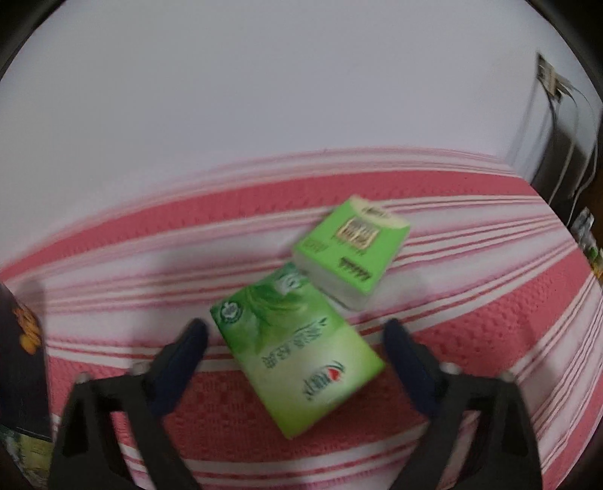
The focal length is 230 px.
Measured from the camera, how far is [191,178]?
0.269m

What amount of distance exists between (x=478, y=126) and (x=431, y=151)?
0.461 feet

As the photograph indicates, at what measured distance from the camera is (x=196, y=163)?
0.256m

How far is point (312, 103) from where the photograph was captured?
0.232m

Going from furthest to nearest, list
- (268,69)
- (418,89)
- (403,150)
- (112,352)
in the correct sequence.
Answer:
1. (403,150)
2. (418,89)
3. (268,69)
4. (112,352)

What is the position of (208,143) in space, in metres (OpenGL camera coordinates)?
(-0.109, 0.143, -0.240)

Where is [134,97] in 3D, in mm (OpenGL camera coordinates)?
(-183, 182, -159)

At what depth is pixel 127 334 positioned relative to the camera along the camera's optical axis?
0.494ft

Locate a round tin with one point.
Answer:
[23, 358]

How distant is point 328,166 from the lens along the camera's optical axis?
278 millimetres

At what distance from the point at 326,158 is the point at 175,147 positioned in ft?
0.639

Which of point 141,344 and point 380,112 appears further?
point 380,112

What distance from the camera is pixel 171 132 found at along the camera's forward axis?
212 mm

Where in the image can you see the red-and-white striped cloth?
[471, 339]

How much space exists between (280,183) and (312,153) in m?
0.074

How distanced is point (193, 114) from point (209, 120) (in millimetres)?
21

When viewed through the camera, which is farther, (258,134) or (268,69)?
(258,134)

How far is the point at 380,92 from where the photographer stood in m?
0.231

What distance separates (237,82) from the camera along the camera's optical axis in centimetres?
19.1
